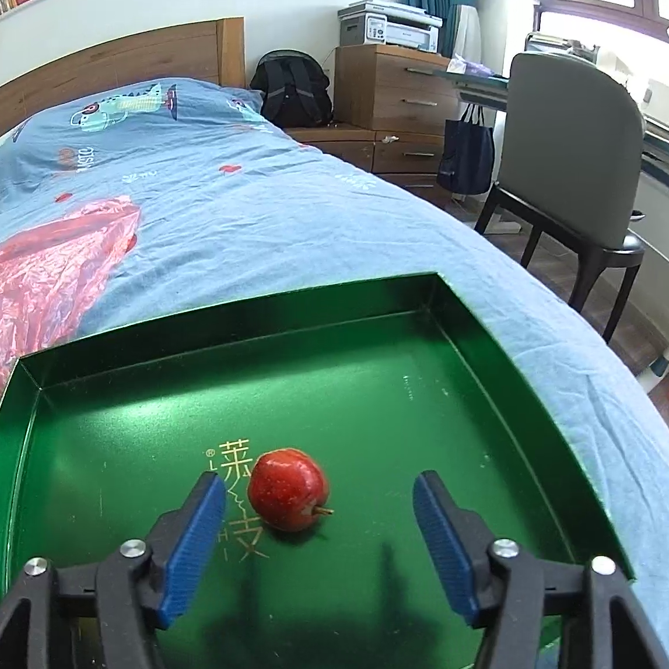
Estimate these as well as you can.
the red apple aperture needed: 3 centimetres.
